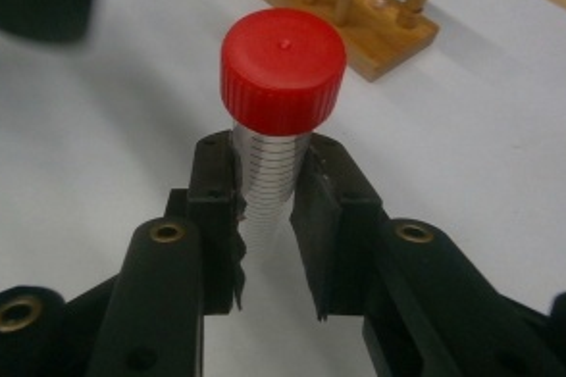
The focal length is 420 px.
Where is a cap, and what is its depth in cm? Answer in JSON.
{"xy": [283, 45], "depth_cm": 6.0}
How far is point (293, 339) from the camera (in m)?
0.187
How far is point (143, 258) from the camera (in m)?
0.066
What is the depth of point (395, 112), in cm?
26.4
